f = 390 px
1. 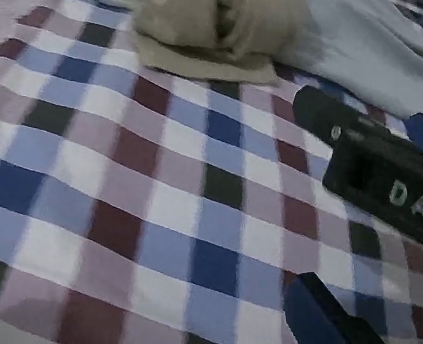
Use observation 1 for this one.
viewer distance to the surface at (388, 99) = 0.340 m
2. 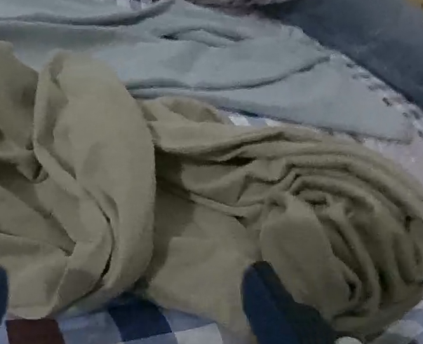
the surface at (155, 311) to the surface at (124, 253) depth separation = 0.025 m
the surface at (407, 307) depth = 0.179 m
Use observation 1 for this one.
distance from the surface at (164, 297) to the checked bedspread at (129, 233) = 0.033 m
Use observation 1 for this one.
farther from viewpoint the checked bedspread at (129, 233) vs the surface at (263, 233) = the surface at (263, 233)
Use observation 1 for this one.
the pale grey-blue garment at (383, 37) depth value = 0.386 m
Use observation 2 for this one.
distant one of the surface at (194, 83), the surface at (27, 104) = the surface at (194, 83)
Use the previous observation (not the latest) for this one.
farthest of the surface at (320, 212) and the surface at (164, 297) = the surface at (320, 212)
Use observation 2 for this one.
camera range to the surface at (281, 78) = 0.491 m
